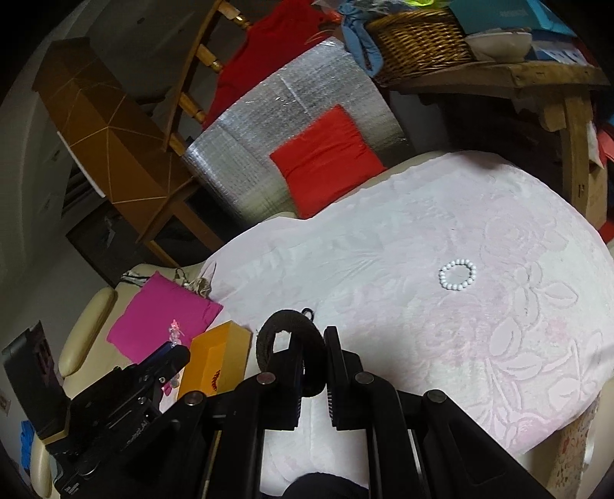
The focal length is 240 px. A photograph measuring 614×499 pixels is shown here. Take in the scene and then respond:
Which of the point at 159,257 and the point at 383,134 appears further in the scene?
the point at 159,257

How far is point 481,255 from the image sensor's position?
1.003ft

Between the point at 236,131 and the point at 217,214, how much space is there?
18.40 inches

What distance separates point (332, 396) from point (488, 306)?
0.293 meters

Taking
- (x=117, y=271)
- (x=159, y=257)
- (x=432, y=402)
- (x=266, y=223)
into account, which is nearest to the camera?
(x=432, y=402)

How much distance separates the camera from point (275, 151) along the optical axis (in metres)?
1.004

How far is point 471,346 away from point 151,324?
2.997 ft

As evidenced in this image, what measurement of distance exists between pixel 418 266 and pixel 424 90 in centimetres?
59.9

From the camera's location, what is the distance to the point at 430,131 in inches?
34.43

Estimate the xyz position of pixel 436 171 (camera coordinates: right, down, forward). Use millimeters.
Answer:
(339, -265, 530)

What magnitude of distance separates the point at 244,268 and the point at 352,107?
834mm

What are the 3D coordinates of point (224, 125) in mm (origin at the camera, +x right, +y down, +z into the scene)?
(-412, -696, 926)

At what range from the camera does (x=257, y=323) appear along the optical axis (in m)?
0.568

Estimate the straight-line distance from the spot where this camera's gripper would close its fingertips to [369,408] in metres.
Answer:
0.065

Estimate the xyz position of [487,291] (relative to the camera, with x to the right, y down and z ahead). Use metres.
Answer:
(0.251, 0.030, 0.265)

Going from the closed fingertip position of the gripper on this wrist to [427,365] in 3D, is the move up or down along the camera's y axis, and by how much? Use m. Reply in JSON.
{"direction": "down", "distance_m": 0.087}

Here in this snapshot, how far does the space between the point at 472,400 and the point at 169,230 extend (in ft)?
4.605

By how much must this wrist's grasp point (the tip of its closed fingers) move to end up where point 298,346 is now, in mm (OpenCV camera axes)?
(-6, -2, -25)

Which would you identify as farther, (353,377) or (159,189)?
(159,189)

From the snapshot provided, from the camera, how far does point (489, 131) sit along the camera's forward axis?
592 mm

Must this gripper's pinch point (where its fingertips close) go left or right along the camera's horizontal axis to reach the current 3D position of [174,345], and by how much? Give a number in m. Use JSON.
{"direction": "left", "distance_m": 0.122}

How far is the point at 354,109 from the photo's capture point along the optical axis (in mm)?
859

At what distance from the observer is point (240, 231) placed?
4.278 ft

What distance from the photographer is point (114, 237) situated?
336.6 centimetres

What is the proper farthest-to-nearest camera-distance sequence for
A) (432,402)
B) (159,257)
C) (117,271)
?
1. (117,271)
2. (159,257)
3. (432,402)

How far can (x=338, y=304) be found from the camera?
1.435 feet

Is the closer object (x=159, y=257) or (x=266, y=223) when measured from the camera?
(x=266, y=223)
